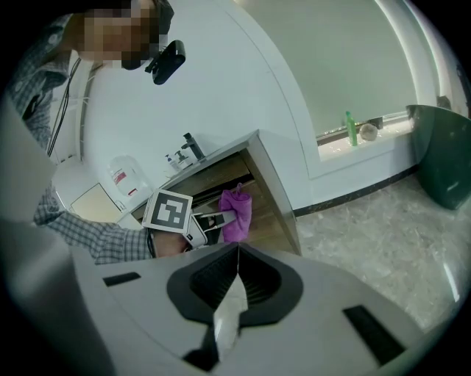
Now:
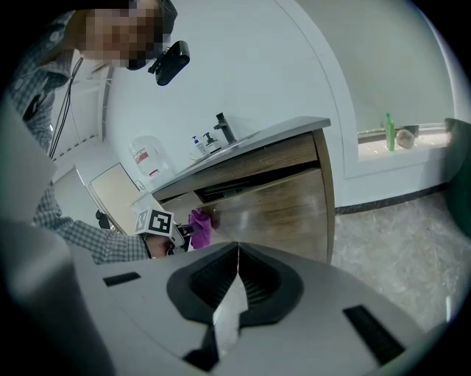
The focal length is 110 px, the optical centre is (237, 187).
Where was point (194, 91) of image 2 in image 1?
[164, 112]
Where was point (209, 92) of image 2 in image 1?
[177, 113]
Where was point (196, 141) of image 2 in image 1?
[169, 159]
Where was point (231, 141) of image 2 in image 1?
[200, 157]
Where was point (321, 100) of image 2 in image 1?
[277, 111]
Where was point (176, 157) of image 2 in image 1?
[153, 175]
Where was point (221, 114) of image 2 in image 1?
[188, 134]
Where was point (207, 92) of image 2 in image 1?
[175, 113]
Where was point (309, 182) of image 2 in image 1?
[248, 192]
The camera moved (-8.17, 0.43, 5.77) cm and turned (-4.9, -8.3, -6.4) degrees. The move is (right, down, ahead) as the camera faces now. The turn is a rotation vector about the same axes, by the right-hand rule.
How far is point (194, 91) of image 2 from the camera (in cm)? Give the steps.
Match in image 1: (164, 112)
Lens distortion: too large to triangulate
Depth by eye ≈ 58.4 cm
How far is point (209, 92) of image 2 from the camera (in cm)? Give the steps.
Match in image 1: (177, 113)
Lens distortion: too large to triangulate
Depth by eye ≈ 56.6 cm
